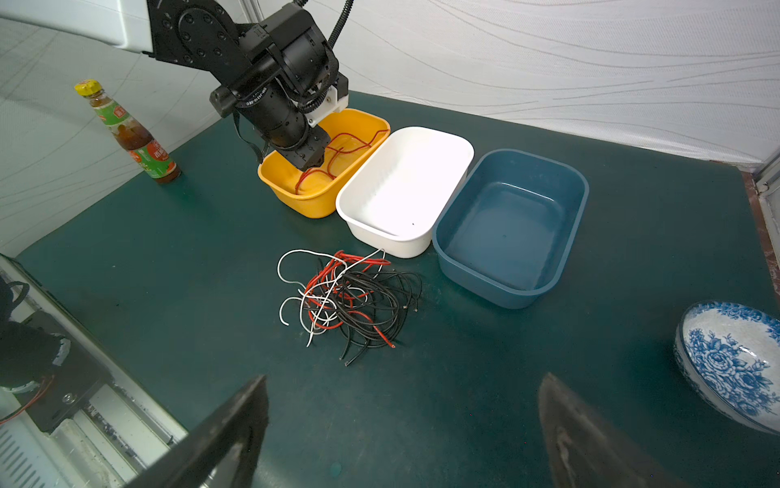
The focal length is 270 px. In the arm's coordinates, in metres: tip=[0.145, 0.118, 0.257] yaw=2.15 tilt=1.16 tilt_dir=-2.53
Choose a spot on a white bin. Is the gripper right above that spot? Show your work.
White bin: pixel (391, 202)
Where the gripper would land: (422, 447)
Error right in the image ≈ -0.038 m
Error up in the image ≈ 0.342 m
Image right, in the arm's axes = (cos(yaw), sin(yaw)) = (cos(2.15), sin(2.15)) = (-0.547, 0.837)
Image up, in the arm's axes = (-sin(yaw), cos(yaw)) = (-0.837, -0.547)
Move = error right × image right + error up × image up = -0.038 × (-0.547, 0.837) + 0.342 × (-0.837, -0.547) = (-0.265, -0.219) m
New position = tip + move = (0.145, 0.118) + (-0.265, -0.219) = (-0.120, -0.101) m
Length of the move = √((-0.265)² + (-0.219)²) = 0.344 m
Lined up (within 0.02 m)? 0.344 ≥ 0.02, so no
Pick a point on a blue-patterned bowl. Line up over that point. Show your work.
Blue-patterned bowl: pixel (727, 338)
Where the gripper would land: (422, 447)
Error right in the image ≈ 0.343 m
Error up in the image ≈ 0.085 m
Image right, in the arm's axes = (cos(yaw), sin(yaw)) = (cos(2.15), sin(2.15)) = (-0.547, 0.837)
Image up, in the arm's axes = (-sin(yaw), cos(yaw)) = (-0.837, -0.547)
Move = error right × image right + error up × image up = 0.343 × (-0.547, 0.837) + 0.085 × (-0.837, -0.547) = (-0.259, 0.241) m
New position = tip + move = (0.145, 0.118) + (-0.259, 0.241) = (-0.114, 0.359) m
Length of the move = √((-0.259)² + 0.241²) = 0.354 m
Lined up to begin with (within 0.02 m)? 0.354 ≥ 0.02, so no
